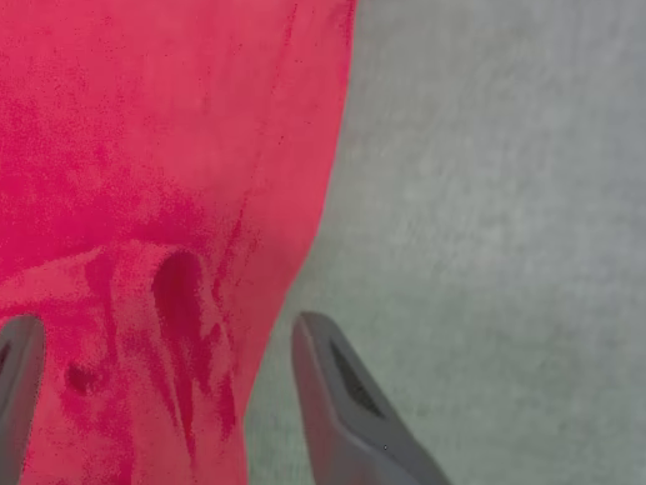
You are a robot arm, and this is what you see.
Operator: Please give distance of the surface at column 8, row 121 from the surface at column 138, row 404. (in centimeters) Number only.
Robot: 8.0
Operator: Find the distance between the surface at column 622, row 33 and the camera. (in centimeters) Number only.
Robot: 17.8
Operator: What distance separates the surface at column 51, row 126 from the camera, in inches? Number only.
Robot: 5.8
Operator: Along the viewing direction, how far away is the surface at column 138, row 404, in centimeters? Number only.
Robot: 12.6
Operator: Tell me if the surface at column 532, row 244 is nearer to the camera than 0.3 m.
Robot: yep
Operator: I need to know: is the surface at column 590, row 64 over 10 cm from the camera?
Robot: yep
